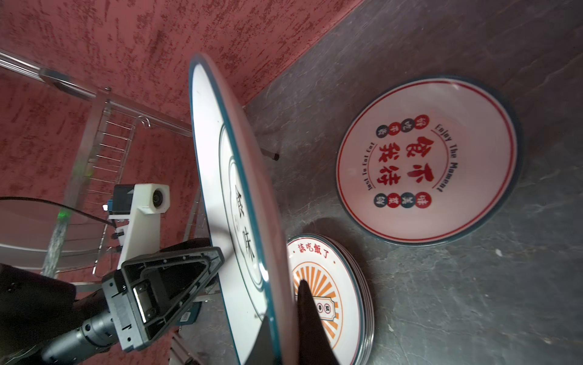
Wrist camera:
Of the spot at (177,188) and the spot at (478,147), the one in front from the camera's view is the spot at (478,147).
Of the spot at (331,262) and the spot at (504,302), the one sitting further away is the spot at (331,262).
The direct distance between the spot at (405,165) and the spot at (412,345) works out to 0.192 metres.
As far as I can tell, the spot at (412,345) is 0.230 metres from the camera.
